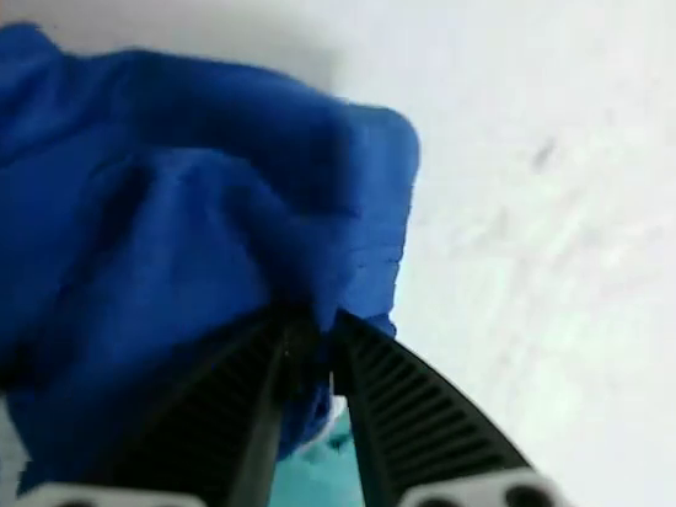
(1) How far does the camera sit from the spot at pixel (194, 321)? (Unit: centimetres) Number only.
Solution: 14.0
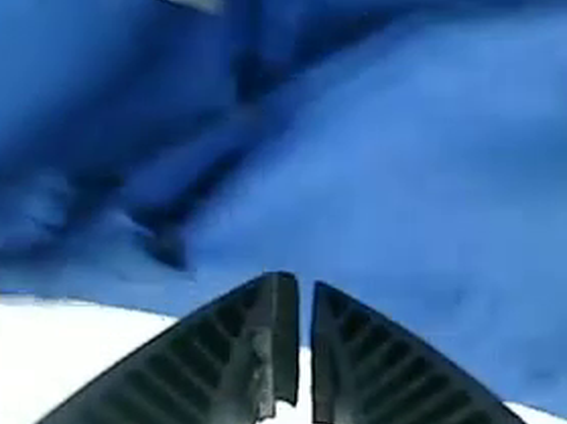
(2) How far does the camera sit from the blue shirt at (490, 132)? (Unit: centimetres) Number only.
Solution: 16.1
